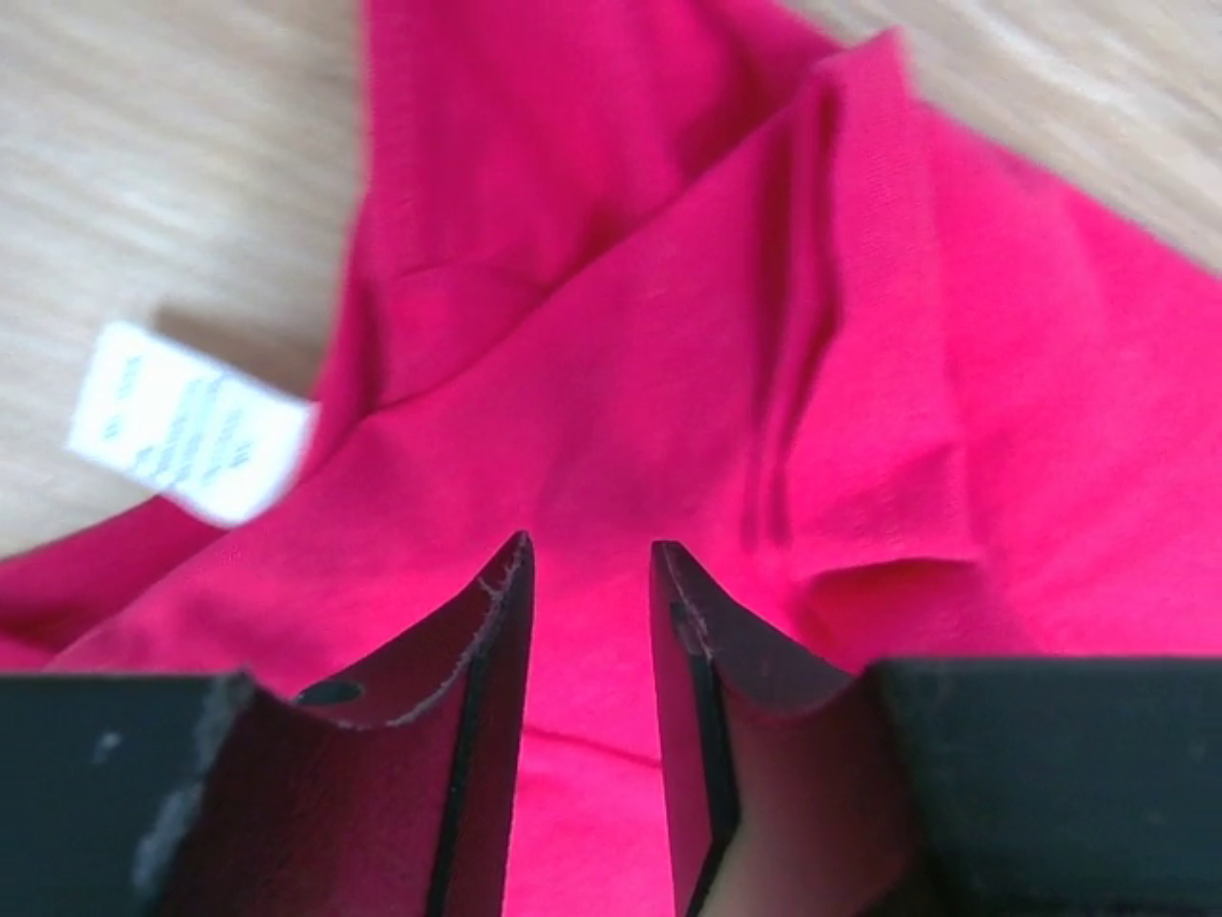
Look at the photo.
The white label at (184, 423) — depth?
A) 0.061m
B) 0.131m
B) 0.131m
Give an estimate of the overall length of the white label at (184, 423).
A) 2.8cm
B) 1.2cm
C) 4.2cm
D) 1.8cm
C) 4.2cm
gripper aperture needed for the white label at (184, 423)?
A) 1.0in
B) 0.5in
A) 1.0in
